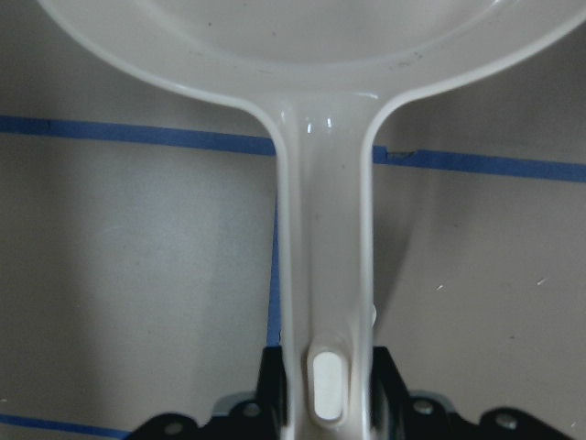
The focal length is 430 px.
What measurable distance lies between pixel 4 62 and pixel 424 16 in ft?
0.720

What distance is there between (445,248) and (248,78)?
0.510 feet

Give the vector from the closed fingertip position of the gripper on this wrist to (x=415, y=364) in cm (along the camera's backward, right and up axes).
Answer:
(-11.9, 6.7, -3.6)

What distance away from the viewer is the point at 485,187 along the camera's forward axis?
9.18 inches

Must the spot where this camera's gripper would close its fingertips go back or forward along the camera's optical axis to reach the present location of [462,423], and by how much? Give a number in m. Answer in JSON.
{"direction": "back", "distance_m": 0.046}

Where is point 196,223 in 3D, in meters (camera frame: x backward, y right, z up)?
(-0.256, -0.059, -0.001)

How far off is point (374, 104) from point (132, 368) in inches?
10.18

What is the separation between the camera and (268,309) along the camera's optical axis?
10.78 inches

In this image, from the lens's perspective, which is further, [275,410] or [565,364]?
[565,364]

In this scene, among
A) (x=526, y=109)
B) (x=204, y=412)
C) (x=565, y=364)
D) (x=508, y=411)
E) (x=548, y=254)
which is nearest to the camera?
(x=508, y=411)

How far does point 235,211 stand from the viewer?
0.251 m

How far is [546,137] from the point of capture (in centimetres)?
22.1

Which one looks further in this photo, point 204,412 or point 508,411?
point 204,412

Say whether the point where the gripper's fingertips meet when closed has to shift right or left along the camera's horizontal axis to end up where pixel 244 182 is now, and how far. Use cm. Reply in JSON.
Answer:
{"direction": "left", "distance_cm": 4.1}

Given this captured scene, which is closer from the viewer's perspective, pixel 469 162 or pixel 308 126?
pixel 308 126

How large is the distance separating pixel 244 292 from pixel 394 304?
3.70 inches

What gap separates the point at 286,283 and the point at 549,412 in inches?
9.94

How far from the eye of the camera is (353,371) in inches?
5.63

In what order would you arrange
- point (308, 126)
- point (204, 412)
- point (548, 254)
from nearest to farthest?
1. point (308, 126)
2. point (548, 254)
3. point (204, 412)

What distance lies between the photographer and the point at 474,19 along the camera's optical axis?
0.548ft

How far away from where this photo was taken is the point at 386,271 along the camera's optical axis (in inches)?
10.11

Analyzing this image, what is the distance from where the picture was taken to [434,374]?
0.923 feet

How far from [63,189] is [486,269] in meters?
0.257

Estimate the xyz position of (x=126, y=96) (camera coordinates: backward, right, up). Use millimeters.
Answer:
(-232, -91, 68)

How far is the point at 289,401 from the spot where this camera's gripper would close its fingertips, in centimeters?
2.4

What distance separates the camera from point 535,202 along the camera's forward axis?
0.767 ft

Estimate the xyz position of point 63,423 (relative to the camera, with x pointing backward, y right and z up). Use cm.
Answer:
(-32.8, -17.9, -15.7)
